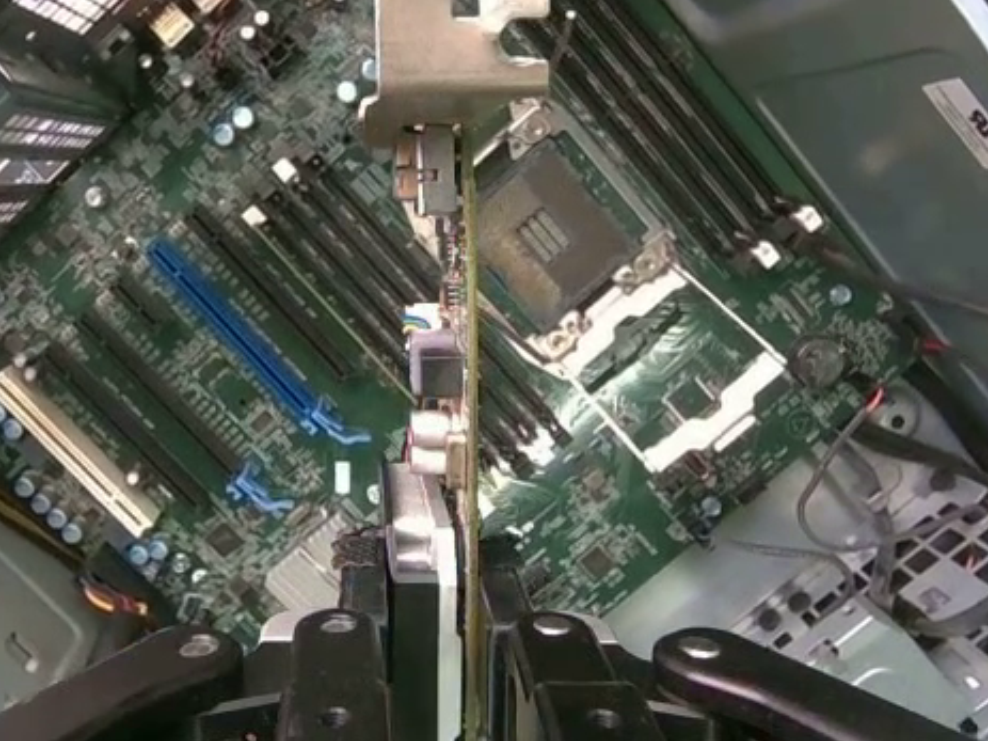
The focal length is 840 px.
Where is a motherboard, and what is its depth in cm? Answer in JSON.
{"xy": [178, 353], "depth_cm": 34.0}
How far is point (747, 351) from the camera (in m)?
0.342
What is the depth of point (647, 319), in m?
0.336
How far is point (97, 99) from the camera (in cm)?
29.4
